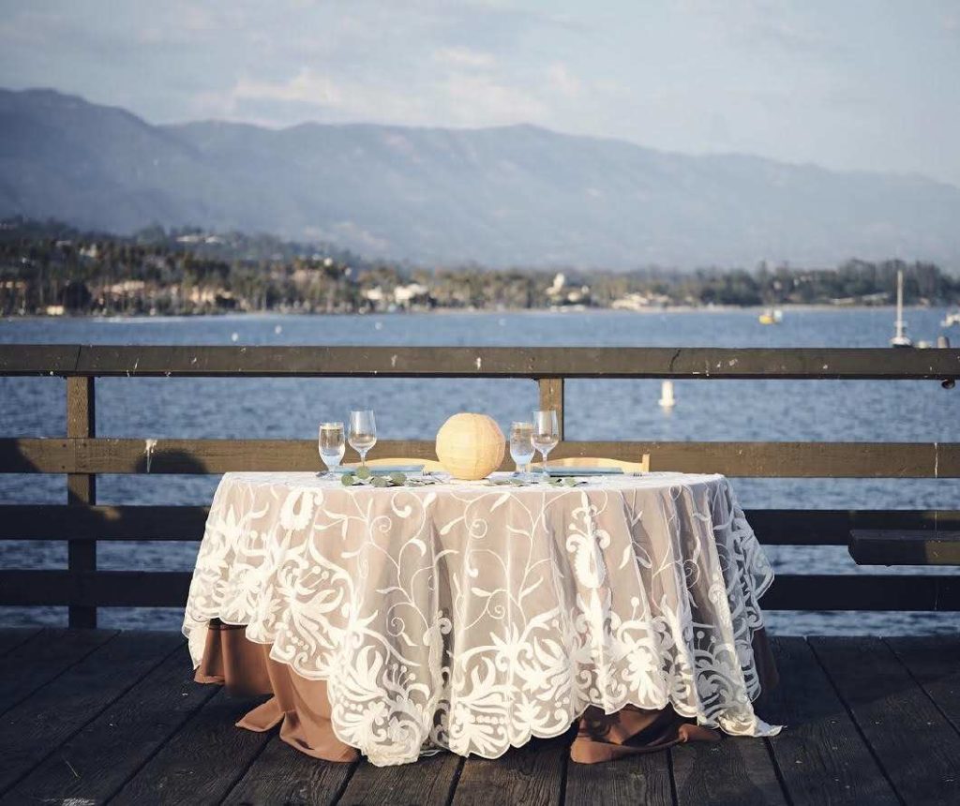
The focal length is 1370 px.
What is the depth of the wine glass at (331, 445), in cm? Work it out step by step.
Opposite edges: (331, 422), (331, 475)
True span ≈ 14.0 cm
Apparent span = 475 - 422 = 53 px
Depth = focal length × true span / apparent span = 1370 × 14.0 / 53 = 361.9 cm
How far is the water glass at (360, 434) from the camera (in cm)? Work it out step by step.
Opposite edges: (361, 410), (363, 466)
True span ≈ 14.7 cm
Apparent span = √((363 - 361)² + (466 - 410)²) = 56 px
Depth = focal length × true span / apparent span = 1370 × 14.7 / 56 = 359.6 cm
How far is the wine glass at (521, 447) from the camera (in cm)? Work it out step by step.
Opposite edges: (518, 422), (526, 480)
True span ≈ 15.1 cm
Apparent span = √((526 - 518)² + (480 - 422)²) = 59 px
Depth = focal length × true span / apparent span = 1370 × 15.1 / 59 = 350.6 cm
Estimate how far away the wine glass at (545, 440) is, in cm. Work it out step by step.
Opposite edges: (545, 409), (545, 480)
True span ≈ 18.4 cm
Apparent span = 480 - 409 = 71 px
Depth = focal length × true span / apparent span = 1370 × 18.4 / 71 = 355.0 cm
